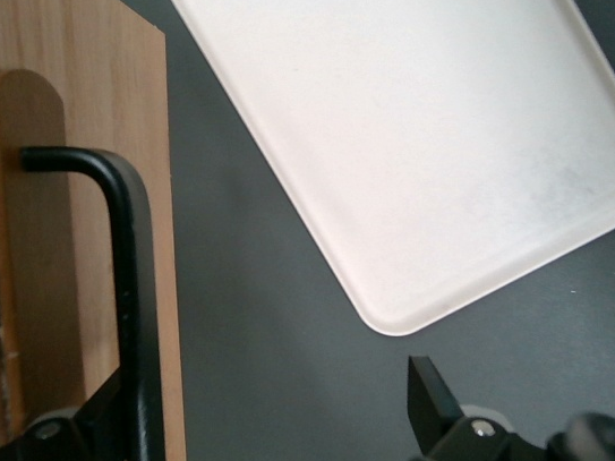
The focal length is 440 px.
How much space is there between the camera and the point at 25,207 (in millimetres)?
129

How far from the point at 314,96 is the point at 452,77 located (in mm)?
116

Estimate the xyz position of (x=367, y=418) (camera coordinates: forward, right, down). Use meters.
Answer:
(0.417, 0.057, 0.177)

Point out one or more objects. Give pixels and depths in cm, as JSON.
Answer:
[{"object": "tray", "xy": [409, 124], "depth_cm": 36.8}, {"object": "handle", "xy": [130, 282], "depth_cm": 12.1}]

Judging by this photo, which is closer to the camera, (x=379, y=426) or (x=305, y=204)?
(x=305, y=204)

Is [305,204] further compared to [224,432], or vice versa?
[224,432]

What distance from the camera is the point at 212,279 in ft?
1.350

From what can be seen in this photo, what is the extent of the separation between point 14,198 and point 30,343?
0.142 ft

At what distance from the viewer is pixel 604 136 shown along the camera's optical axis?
0.353m

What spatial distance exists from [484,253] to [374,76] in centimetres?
17.9

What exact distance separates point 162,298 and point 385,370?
258 mm

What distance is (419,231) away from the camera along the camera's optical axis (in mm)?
382

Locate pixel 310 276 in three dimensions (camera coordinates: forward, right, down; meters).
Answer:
(0.400, 0.003, 0.042)

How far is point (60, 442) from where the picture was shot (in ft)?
0.315

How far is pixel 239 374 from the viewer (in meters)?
0.425

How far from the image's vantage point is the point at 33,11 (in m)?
0.139

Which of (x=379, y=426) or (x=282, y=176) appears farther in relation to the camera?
(x=379, y=426)

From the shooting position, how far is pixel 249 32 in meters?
0.369
